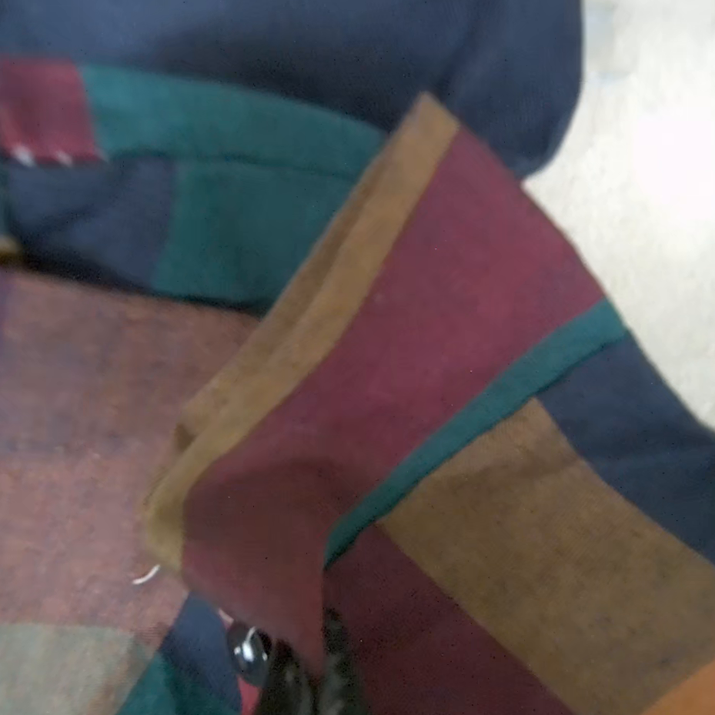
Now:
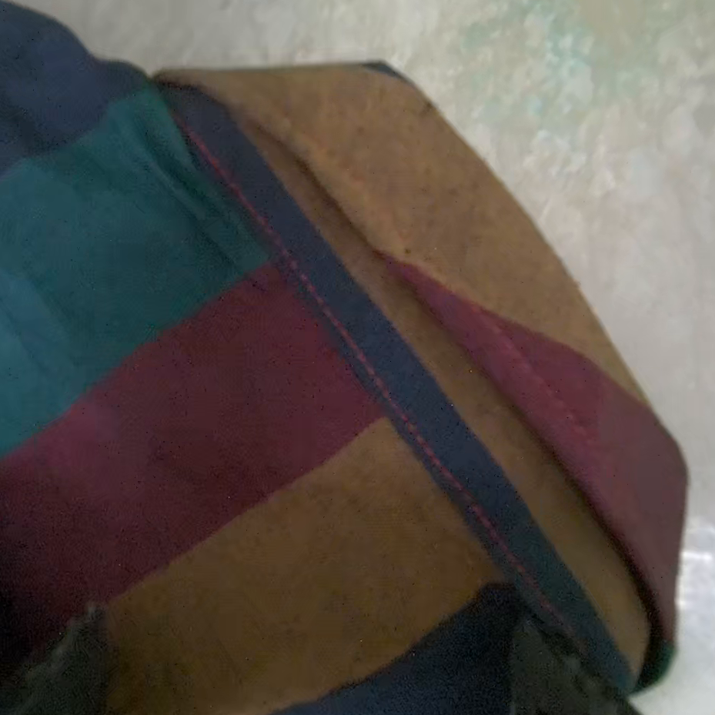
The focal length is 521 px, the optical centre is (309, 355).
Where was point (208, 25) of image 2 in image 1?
out of view
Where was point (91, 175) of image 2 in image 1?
out of view
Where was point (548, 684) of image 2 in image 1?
on the gripper
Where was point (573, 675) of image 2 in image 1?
on the gripper
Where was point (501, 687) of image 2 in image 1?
moved
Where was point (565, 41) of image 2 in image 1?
out of view
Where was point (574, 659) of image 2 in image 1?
on the gripper
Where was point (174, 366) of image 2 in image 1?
out of view
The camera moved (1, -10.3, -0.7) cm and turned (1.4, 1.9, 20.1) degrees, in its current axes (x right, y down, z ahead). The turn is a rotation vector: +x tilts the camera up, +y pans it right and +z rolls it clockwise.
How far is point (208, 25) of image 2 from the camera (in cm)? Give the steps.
Same point in image 1: out of view, so can't triangulate
Depth ≈ 12.8 cm
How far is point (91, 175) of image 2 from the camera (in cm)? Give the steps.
Same point in image 1: out of view, so can't triangulate
Depth ≈ 11.8 cm
